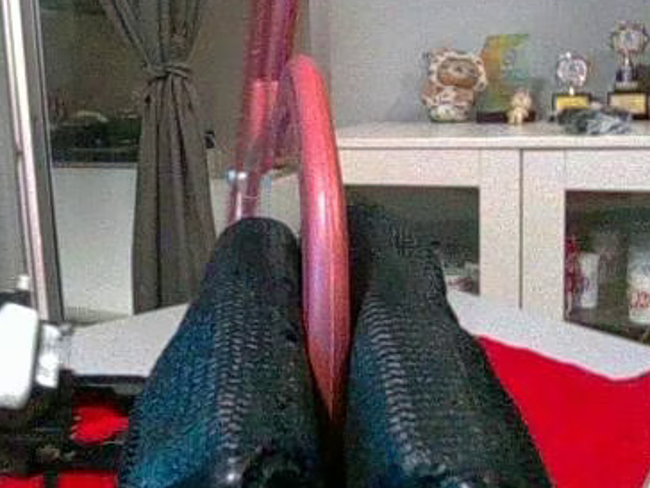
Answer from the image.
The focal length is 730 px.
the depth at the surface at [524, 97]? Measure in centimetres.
That's 138.0 cm.
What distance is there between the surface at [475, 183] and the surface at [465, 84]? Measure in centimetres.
Roughly 35.4 cm in a straight line.
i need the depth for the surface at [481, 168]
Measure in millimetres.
That's 1176 mm.
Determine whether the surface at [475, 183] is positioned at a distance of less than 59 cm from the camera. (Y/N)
N
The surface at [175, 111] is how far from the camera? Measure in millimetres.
Maybe 1639 mm.
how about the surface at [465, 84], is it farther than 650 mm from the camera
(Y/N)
Y
